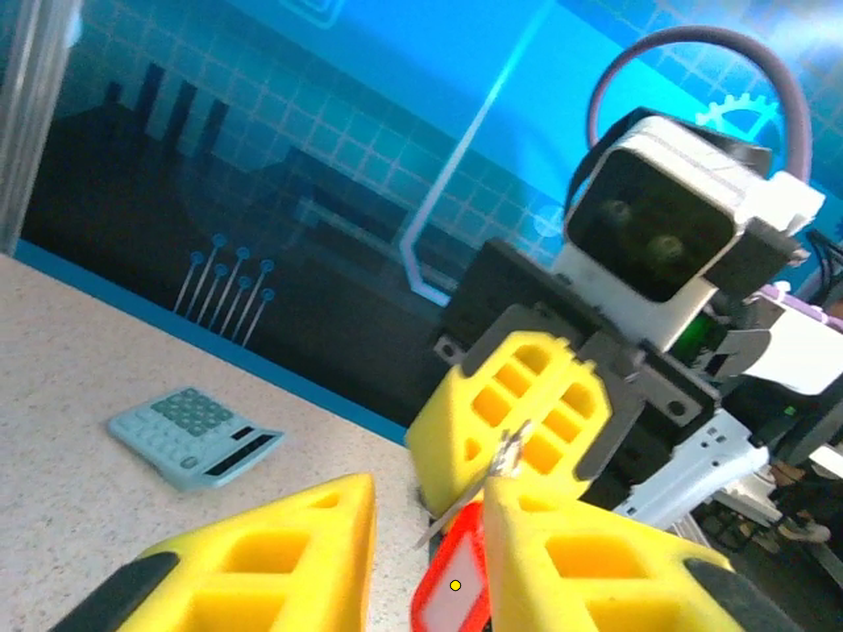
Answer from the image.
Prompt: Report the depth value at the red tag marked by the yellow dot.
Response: The camera sees the red tag marked by the yellow dot at a depth of 10 centimetres.

